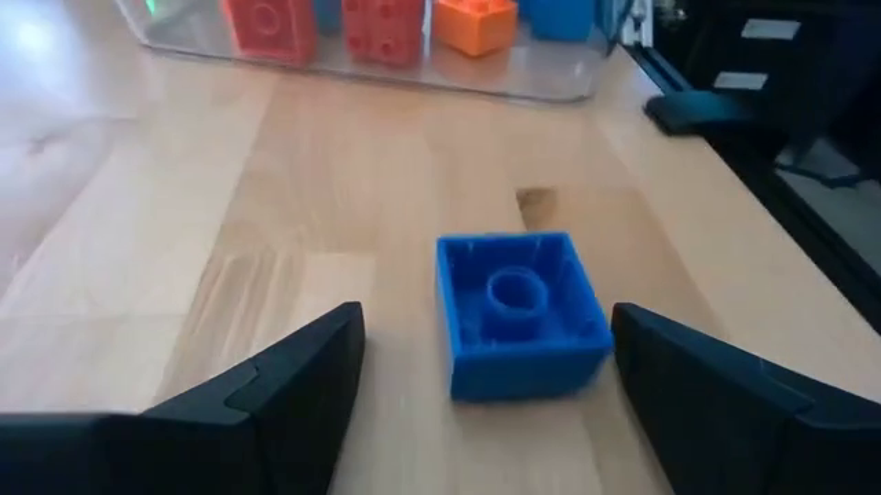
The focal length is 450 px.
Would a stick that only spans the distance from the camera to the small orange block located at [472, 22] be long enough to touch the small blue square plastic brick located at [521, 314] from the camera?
Yes
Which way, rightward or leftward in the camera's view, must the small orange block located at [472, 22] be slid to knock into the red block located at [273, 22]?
Leftward
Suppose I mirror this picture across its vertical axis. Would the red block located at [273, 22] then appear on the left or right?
Right
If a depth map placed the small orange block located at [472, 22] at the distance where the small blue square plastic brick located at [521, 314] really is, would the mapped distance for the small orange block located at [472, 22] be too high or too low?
Too low
